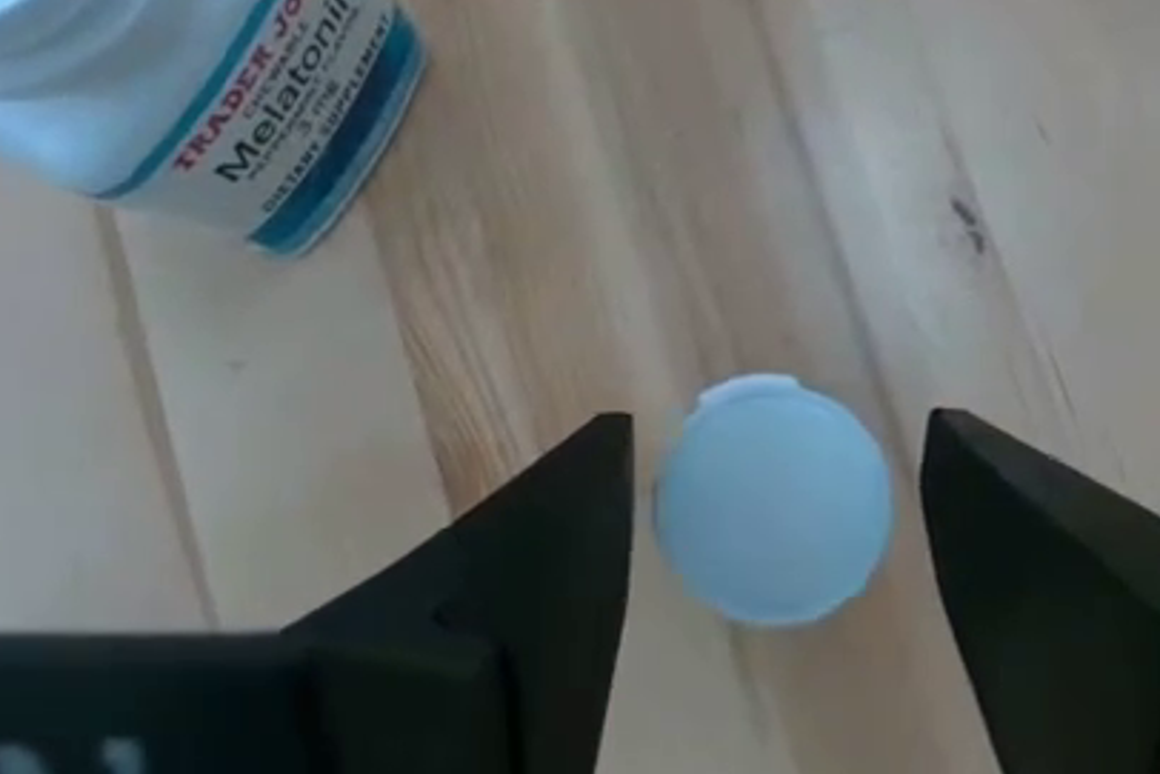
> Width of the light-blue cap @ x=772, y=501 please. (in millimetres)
25 millimetres.
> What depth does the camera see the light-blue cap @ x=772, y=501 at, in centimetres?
9.9 centimetres.
